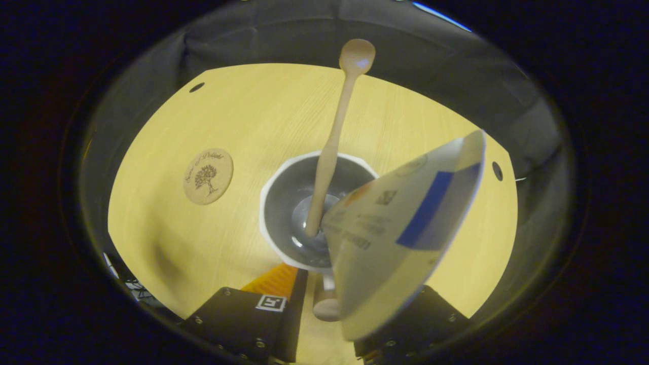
Operator: If you stretched a string from the point at column 253, row 139 straight to the point at column 331, row 86, how long would it be?
1) 0.369 metres
2) 0.051 metres
3) 0.099 metres
4) 0.191 metres
Robot: 4)
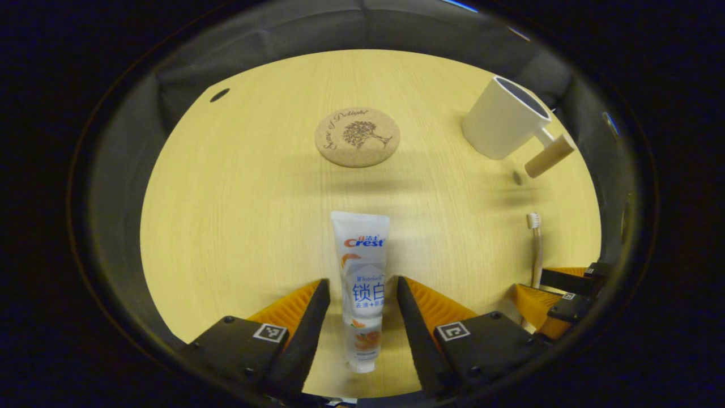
Operator: If you stretched a string from the wooden desktop located at column 238, row 215 straight to the round cork coaster located at column 357, row 137, how long would it be?
1) 0.165 metres
2) 0.280 metres
3) 0.098 metres
4) 0.058 metres
Robot: 1)
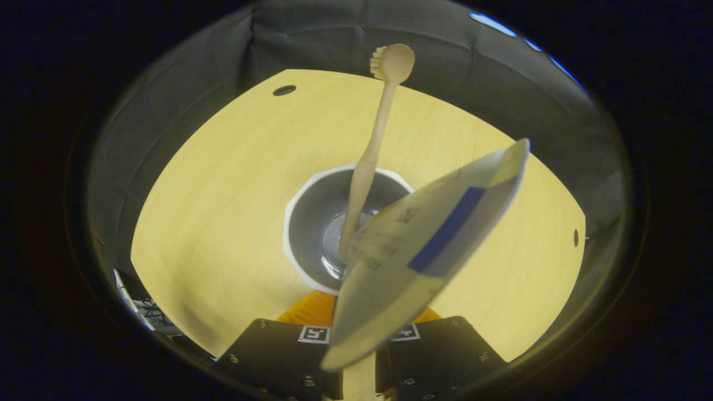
Operator: If you stretched a string from the point at column 316, row 109 straight to the point at column 293, row 157, how long would it be?
1) 0.121 metres
2) 0.063 metres
3) 0.017 metres
4) 0.032 metres
Robot: 1)
